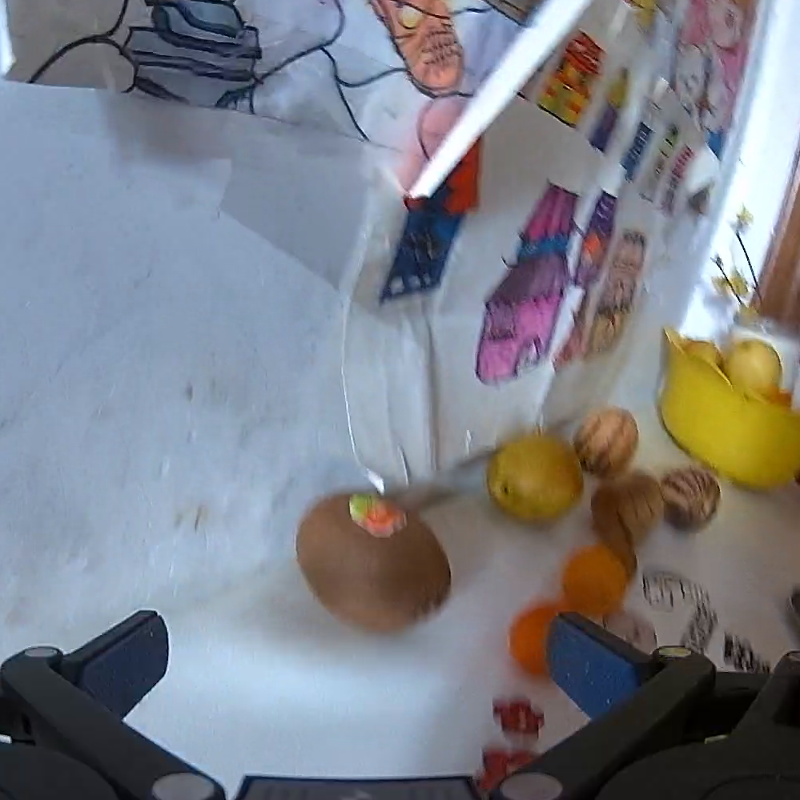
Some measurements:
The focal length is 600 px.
Suppose the lens is sharp at the distance of the brown kiwi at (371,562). Is the small round yellow fruit at (753,367) blurry from being in front of the focus or behind the focus?
[1] behind the focus
[2] in front of the focus
[1] behind the focus
Once the picture is rotated 180 degrees, which would have the smaller top-origin y pixel value, the brown kiwi or the small round yellow fruit at (753,367)?
[1] the brown kiwi
[2] the small round yellow fruit
[1] the brown kiwi
If the brown kiwi and the small round yellow fruit at (753,367) got mixed up and traded places, where would the brown kiwi sit relative to the small round yellow fruit at (753,367) afterward, left or right?
[1] left
[2] right
[2] right
After rotating the picture half a turn, is the small round yellow fruit at (753,367) on the right or left of the brown kiwi?
[1] left
[2] right
[1] left
If a robot cleared objects in order of distance from the camera, farthest first, would the small round yellow fruit at (753,367) be cleared before the brown kiwi?
[1] yes
[2] no
[1] yes
